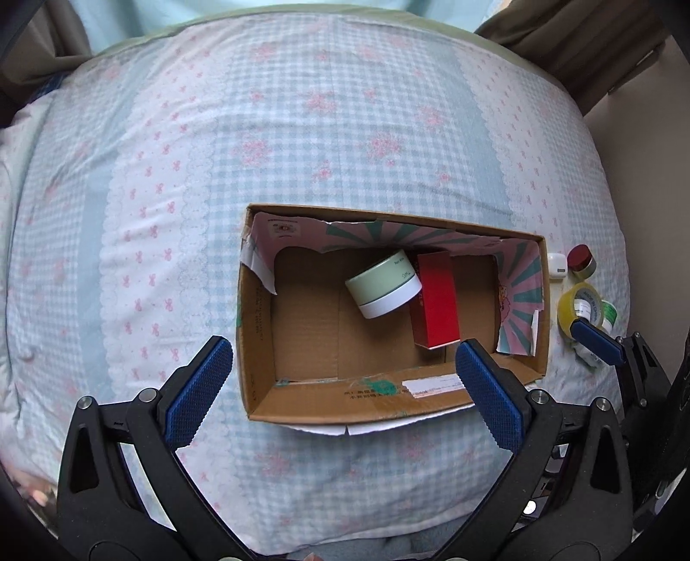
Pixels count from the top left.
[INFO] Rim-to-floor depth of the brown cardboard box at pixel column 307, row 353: 9.5 centimetres
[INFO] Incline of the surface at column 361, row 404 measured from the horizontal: 82°
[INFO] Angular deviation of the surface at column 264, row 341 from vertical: 6°
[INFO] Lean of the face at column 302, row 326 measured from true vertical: 87°
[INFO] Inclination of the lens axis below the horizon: 81°
